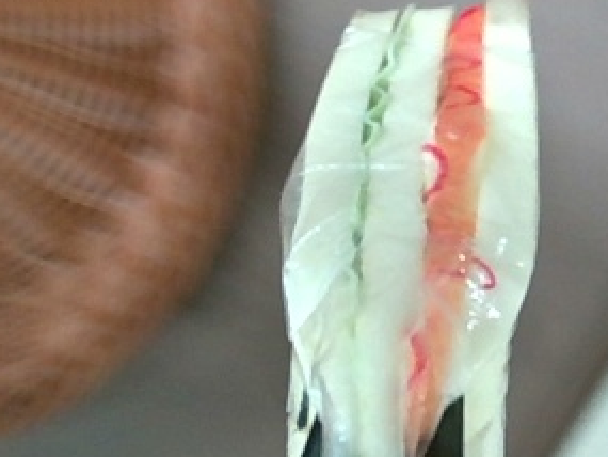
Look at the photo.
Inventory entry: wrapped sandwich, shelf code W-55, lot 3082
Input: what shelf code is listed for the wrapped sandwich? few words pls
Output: Shelf code W-55
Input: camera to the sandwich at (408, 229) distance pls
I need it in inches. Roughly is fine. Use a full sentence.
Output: The estimated depth of the sandwich at (408, 229) from the camera is 6 inches.
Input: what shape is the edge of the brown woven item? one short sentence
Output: Its edge is rounded.
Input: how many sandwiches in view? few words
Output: Just one sandwich
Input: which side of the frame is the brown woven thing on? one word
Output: Left
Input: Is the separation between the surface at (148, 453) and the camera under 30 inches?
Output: yes
